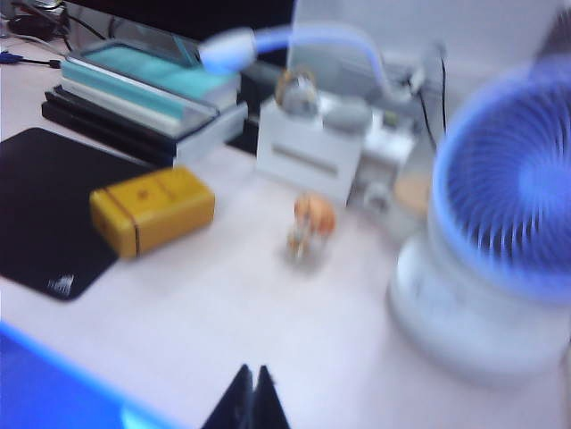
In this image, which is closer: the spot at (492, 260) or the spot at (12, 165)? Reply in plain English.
The spot at (492, 260).
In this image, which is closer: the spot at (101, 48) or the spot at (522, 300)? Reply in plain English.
The spot at (522, 300).
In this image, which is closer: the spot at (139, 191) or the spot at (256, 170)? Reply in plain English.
The spot at (139, 191).
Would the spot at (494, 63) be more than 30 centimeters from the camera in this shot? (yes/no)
yes
